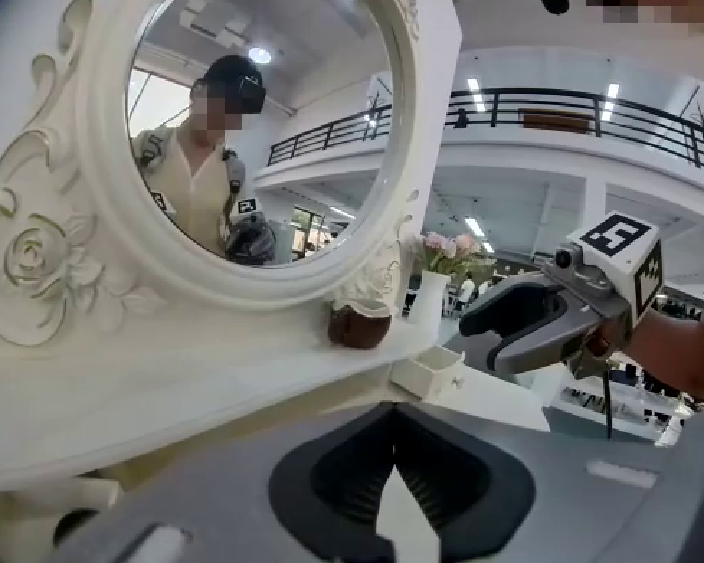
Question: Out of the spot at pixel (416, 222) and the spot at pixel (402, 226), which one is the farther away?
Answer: The spot at pixel (416, 222) is further away.

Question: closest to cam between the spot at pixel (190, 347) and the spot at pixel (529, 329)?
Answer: I'd say the spot at pixel (529, 329).

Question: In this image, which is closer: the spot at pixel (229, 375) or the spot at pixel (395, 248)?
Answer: That's the spot at pixel (229, 375).

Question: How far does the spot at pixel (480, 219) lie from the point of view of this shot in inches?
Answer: The depth is 147.7 inches.

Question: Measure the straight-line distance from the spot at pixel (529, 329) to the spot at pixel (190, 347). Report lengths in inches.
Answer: The distance is about 13.3 inches.

